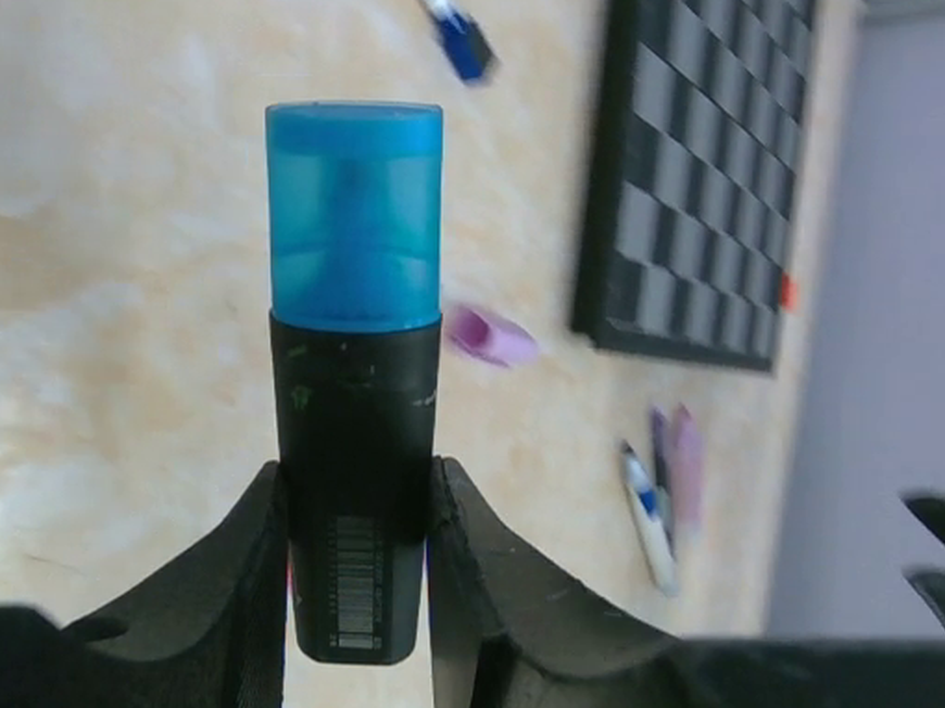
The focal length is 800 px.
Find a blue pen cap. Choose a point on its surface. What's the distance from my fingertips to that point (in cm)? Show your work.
Where the fingertips would meet: at (365, 477), depth ≈ 14.9 cm
Blue pen cap: at (354, 158), depth ≈ 11.1 cm
Ahead = object depth − fingertip depth = 11.1 − 14.9 = -3.8 cm
Right of the fingertips ≈ -0.1 cm
Down from the fingertips ≈ -4.9 cm
Distance = √(ahead² + right² + down²) = √((-3.8)² + (-0.1)² + (-4.9)²) = 6.2 cm
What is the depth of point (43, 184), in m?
0.21
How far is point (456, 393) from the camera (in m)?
0.35
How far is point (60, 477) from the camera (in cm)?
21.9
